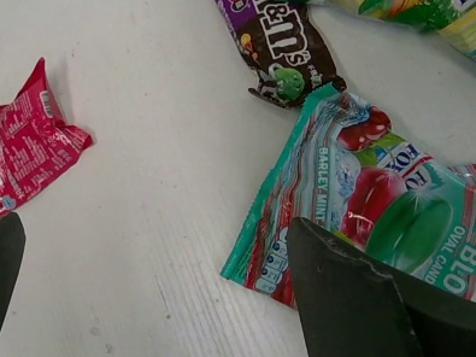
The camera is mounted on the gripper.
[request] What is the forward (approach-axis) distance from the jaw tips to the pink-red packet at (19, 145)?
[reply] approximately 15.8 centimetres
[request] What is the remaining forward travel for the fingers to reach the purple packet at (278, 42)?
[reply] approximately 16.3 centimetres
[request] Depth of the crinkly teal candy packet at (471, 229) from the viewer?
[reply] approximately 22.2 centimetres
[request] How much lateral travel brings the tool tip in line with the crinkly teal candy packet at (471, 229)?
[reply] right by 14.8 centimetres
